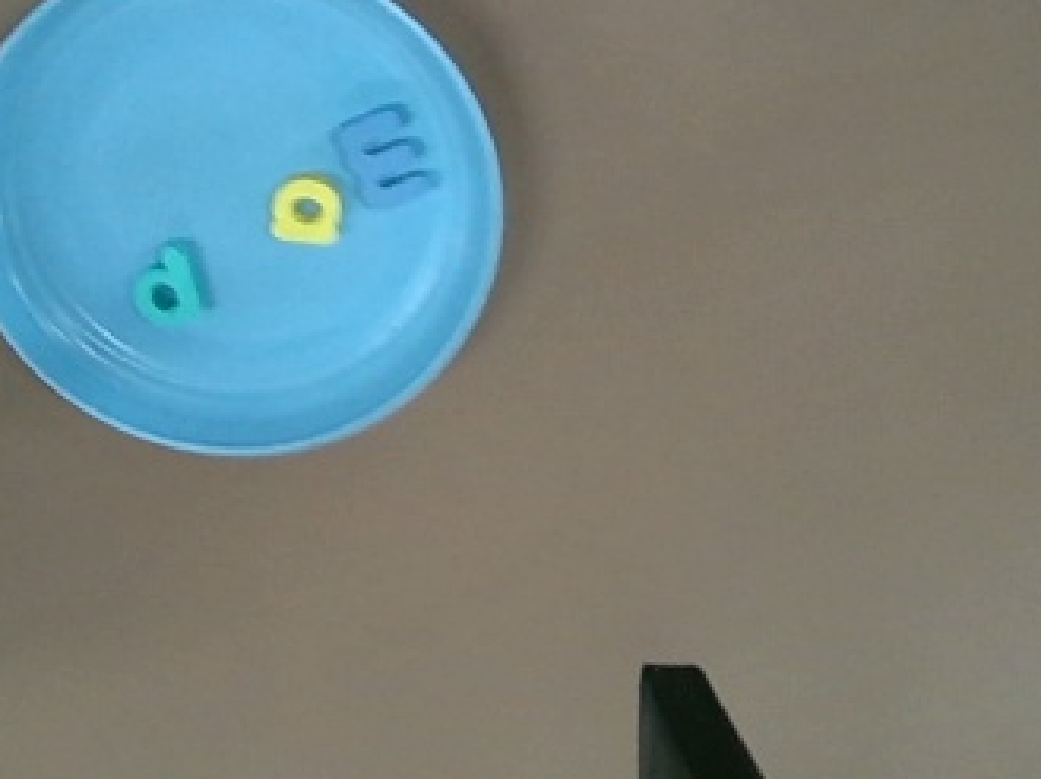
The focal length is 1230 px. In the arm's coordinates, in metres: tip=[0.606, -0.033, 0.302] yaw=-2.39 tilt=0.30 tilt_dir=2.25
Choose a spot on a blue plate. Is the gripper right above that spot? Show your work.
Blue plate: pixel (235, 213)
Spot straight below the gripper: (348, 84)
Gap right in the picture ≈ -0.044 m
Gap up in the picture ≈ -0.050 m
Picture right, in the arm's axes = (cos(yaw), sin(yaw)) = (cos(-2.39), sin(-2.39)) = (-0.731, -0.683)
Picture up, in the arm's axes = (-sin(yaw), cos(yaw)) = (0.683, -0.731)
Move = gap right × picture right + gap up × picture up = -0.044 × (-0.731, -0.683) + (-0.050) × (0.683, -0.731) = (-0.002, 0.067) m
New position = tip + move = (0.606, -0.033) + (-0.002, 0.067) = (0.604, 0.034) m
Distance to move = √((-0.002)² + 0.067²) = 0.067 m
Lined up (within 0.02 m)? 0.067 ≥ 0.02, so no
